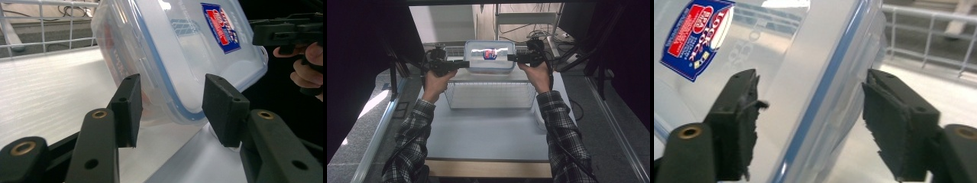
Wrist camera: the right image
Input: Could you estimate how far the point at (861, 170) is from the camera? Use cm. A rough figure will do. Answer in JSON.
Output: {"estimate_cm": 35}
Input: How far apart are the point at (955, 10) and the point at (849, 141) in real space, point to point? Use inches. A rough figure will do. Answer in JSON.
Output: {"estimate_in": 55}
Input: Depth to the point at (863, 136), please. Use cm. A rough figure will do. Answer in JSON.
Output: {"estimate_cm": 38}
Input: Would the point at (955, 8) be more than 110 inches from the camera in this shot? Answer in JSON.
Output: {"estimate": false}
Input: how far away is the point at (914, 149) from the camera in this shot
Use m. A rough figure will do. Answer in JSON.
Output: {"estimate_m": 0.08}
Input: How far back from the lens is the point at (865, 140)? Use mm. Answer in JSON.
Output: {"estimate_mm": 373}
